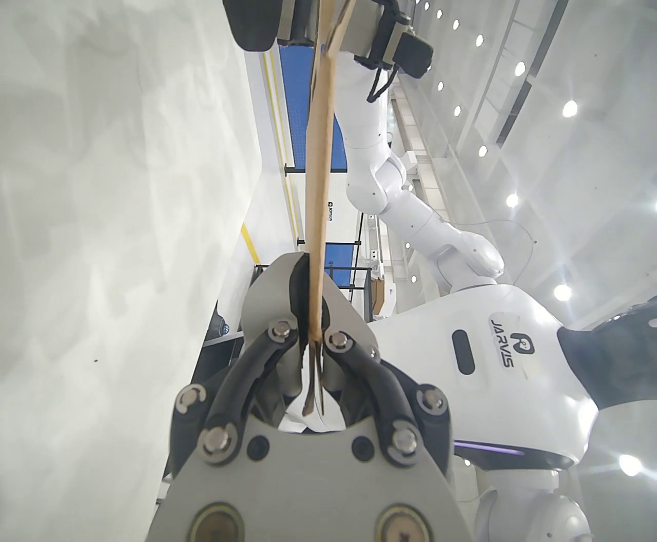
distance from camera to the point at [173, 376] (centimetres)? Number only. 29.6
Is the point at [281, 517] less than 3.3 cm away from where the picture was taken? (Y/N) N
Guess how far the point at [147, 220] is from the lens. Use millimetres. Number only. 243
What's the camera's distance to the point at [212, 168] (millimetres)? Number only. 376
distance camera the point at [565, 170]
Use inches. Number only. 123.1
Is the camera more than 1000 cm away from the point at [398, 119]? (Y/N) N
